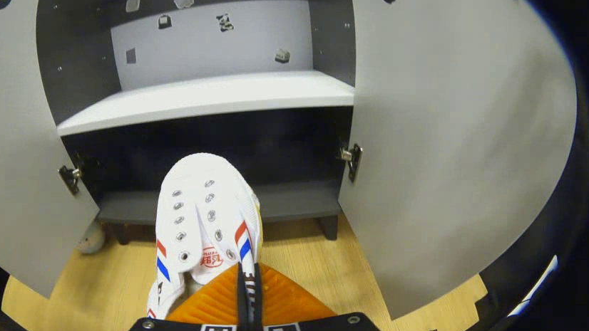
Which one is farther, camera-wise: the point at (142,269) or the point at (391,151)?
the point at (142,269)

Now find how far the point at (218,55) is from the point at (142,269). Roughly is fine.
roughly 24 in

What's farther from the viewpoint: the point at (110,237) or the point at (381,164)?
the point at (110,237)

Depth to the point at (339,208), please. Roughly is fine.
roughly 15 in

